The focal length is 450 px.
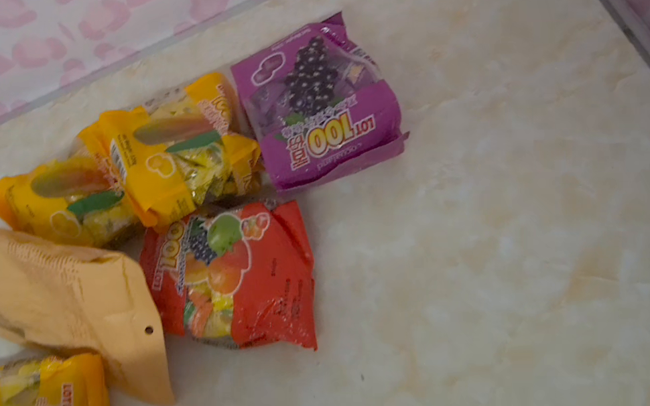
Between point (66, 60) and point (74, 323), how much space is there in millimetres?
378

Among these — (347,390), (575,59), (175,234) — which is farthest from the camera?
(575,59)

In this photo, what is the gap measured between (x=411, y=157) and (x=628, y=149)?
0.172 metres

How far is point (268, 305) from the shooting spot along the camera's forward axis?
39.1 cm

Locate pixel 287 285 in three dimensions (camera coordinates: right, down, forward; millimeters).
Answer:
(-36, 68, 396)

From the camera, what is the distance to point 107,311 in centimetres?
36.9

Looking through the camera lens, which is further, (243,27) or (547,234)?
(243,27)

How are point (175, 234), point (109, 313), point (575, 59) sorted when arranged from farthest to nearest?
point (575, 59)
point (175, 234)
point (109, 313)

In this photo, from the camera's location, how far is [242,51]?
565 millimetres

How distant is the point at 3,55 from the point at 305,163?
47.3 cm

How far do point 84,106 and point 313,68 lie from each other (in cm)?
35.1

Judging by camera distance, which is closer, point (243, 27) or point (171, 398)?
point (171, 398)

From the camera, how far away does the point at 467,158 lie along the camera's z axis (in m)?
0.468

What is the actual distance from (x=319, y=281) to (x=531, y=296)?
0.174m

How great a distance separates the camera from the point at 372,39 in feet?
1.764

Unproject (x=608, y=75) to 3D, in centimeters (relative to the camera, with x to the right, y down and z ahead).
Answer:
(24.9, -10.9, 47.7)

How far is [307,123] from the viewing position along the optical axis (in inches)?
16.91

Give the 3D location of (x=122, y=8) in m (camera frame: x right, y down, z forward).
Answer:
(-0.270, -0.244, 0.561)

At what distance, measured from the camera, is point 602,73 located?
0.479 m

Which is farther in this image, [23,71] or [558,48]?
[23,71]

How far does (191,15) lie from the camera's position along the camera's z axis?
1.989 ft

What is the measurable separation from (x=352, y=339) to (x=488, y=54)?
0.994 feet

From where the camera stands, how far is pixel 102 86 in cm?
58.7
